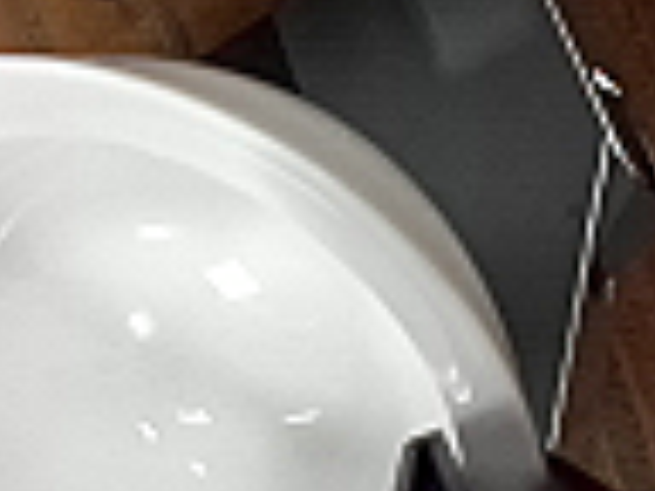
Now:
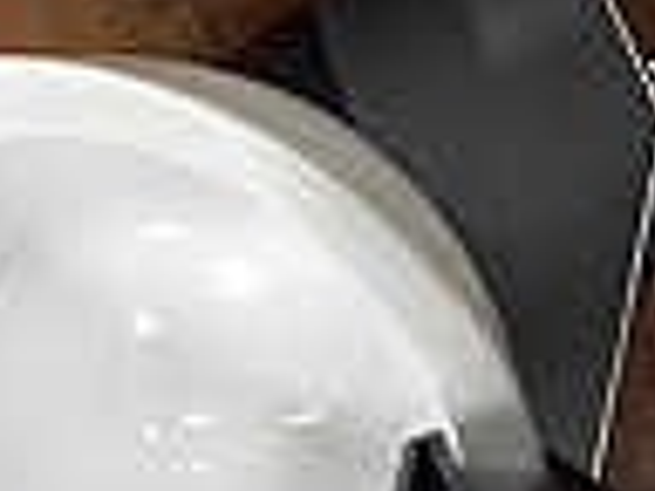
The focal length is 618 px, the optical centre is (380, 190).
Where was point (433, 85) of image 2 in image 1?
[389, 94]
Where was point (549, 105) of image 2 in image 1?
[499, 115]
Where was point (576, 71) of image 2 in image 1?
[525, 82]
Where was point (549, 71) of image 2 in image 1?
[499, 82]
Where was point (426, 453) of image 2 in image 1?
on the gripper
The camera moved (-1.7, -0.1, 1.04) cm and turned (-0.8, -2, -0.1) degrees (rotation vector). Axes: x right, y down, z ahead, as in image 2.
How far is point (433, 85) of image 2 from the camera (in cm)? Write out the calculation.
Match in image 1: (389, 94)
Lens distortion: small
Without the rotation = (389, 94) rotated by (0.8, 2, 0.1) degrees = (411, 85)
Parallax in x = 411 − 433 = -22 px
Pixels from centre = 411 − 380 = 31 px
Depth = (focal length × move right − pixels from centre × move ahead) / parallax = (618 × (-1.7) − 31 × 1.04) / (-22) = (-1050.6 − 32.24) / (-22) = -1082.84 / (-22) = 49.2 cm
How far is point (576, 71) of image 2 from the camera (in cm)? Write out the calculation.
Match in image 1: (525, 82)
Lens distortion: small
Without the rotation = (525, 82) rotated by (0.8, 2, 0.1) degrees = (549, 72)
Parallax in x = 549 − 576 = -27 px
Pixels from centre = 549 − 380 = 169 px
Depth = (focal length × move right − pixels from centre × move ahead) / parallax = (618 × (-1.7) − 169 × 1.04) / (-27) = (-1050.6 − 175.76) / (-27) = -1226.36 / (-27) = 45.4 cm
